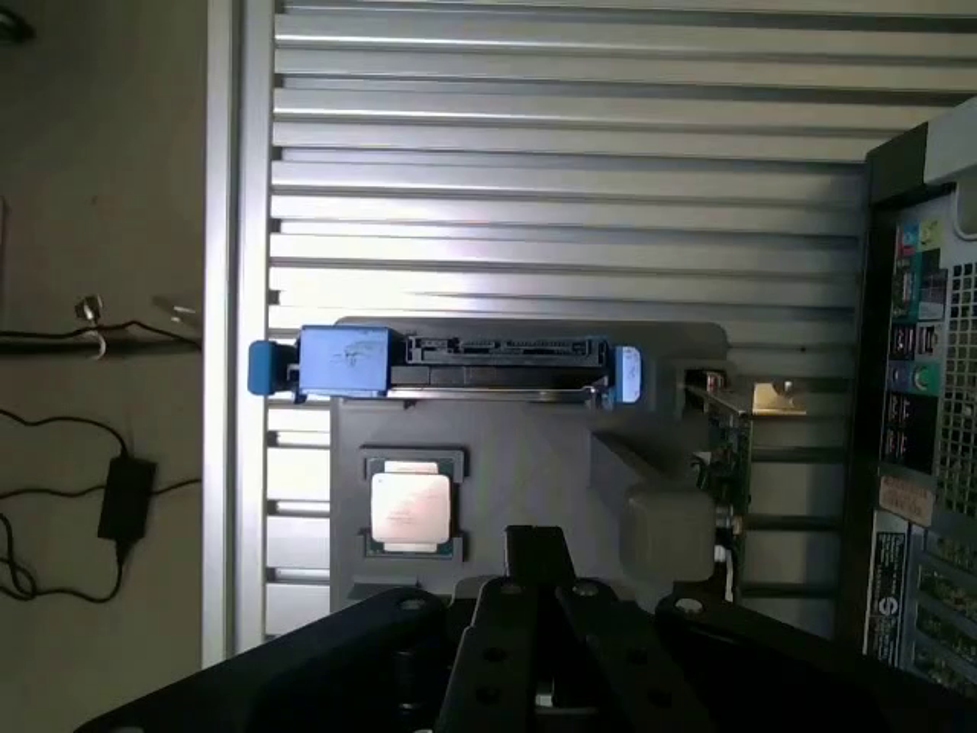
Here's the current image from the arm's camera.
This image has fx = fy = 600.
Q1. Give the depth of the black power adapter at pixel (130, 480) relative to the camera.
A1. That's 1188 mm.

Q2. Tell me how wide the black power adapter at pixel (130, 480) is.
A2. I'd say 89 mm.

